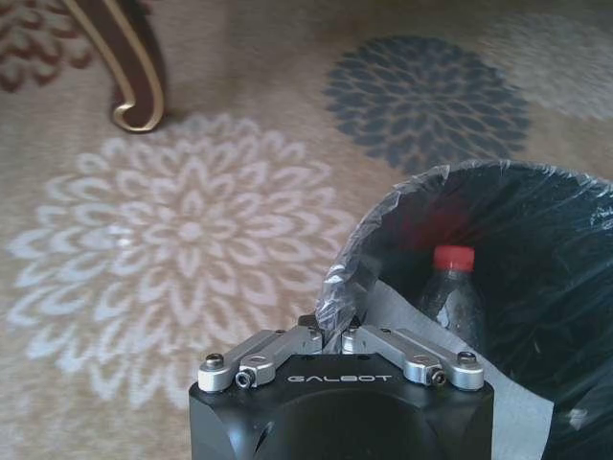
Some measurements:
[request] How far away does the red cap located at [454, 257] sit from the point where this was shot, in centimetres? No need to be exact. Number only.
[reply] 25
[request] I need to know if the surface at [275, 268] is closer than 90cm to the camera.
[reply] yes
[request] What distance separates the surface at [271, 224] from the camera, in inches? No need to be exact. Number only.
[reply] 21
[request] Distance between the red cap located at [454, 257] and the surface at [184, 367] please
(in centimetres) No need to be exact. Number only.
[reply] 33
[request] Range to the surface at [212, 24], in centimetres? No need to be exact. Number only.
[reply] 74
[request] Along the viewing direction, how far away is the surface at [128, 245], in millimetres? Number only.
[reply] 502
